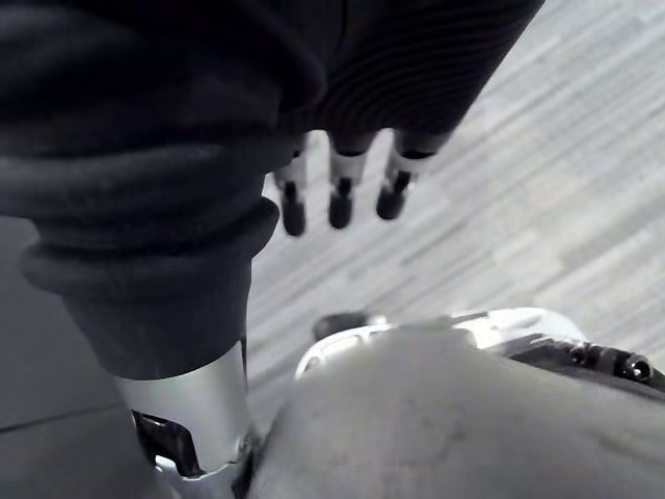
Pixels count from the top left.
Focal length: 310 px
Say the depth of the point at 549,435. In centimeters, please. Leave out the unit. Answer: 10
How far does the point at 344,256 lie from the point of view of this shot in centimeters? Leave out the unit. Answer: 59
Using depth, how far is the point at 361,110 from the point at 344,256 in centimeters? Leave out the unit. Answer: 51
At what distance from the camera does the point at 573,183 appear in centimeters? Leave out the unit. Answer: 54
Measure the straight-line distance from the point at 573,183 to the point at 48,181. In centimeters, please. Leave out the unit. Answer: 69
